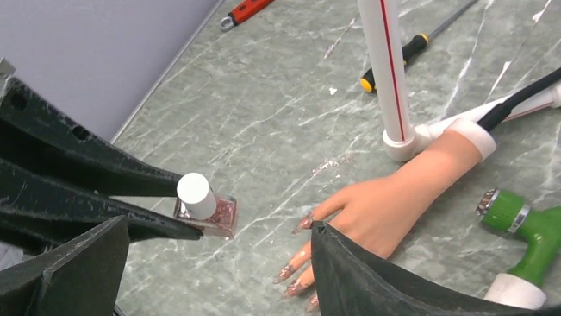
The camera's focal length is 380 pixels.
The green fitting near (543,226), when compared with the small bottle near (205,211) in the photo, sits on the right.
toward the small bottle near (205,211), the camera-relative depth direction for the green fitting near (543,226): closer
